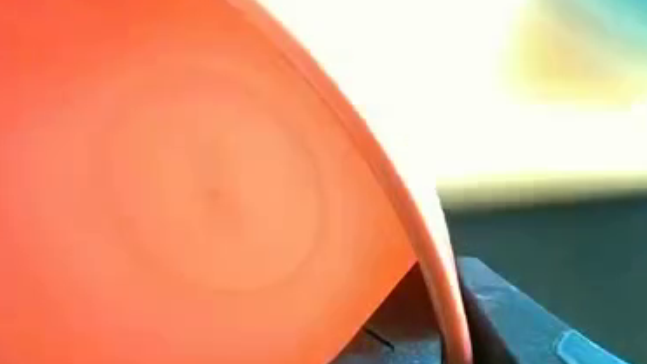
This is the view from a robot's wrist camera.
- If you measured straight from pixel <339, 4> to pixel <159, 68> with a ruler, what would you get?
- about 15.5 cm
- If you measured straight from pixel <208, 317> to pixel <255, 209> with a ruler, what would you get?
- about 3.1 cm
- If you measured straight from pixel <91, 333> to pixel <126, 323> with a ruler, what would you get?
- about 0.9 cm
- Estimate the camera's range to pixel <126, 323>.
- about 15.0 cm
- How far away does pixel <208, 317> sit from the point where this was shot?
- about 14.7 cm
